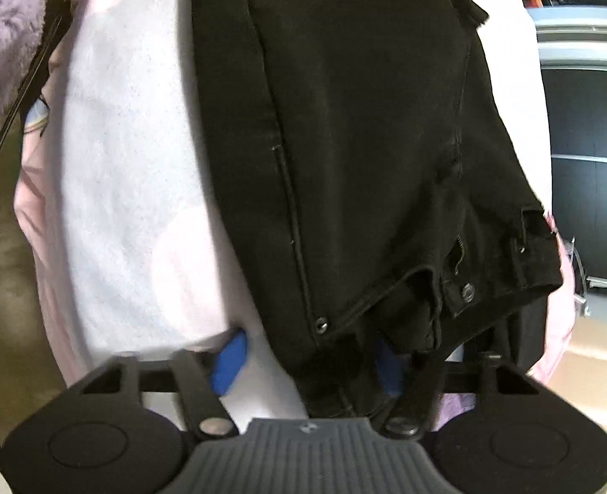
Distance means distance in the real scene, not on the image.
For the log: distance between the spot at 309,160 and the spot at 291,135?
approximately 0.014 meters
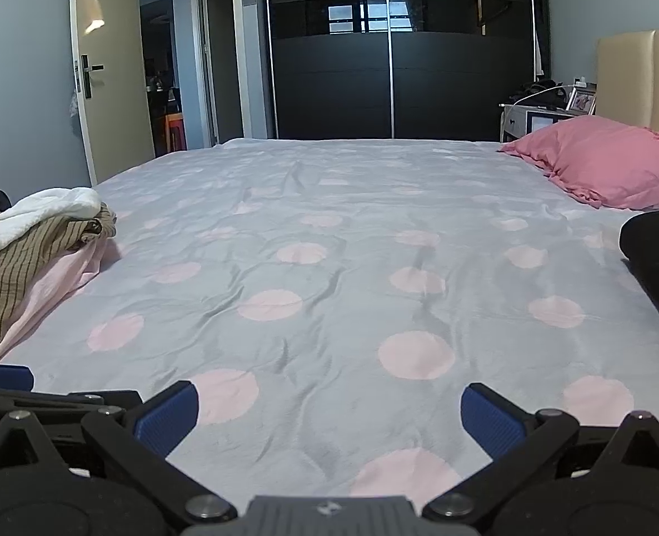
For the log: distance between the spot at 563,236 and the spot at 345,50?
approximately 2.109 meters
